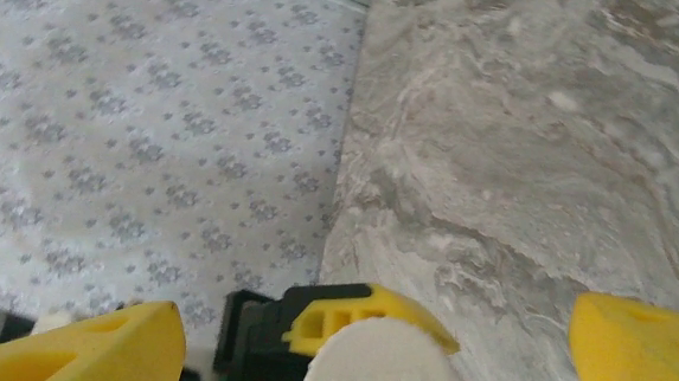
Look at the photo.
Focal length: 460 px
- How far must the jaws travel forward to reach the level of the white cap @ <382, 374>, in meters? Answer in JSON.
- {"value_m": 0.015}
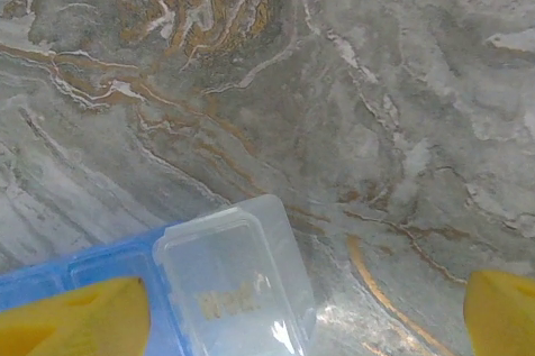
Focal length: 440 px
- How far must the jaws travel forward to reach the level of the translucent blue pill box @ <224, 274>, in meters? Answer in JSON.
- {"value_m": 0.007}
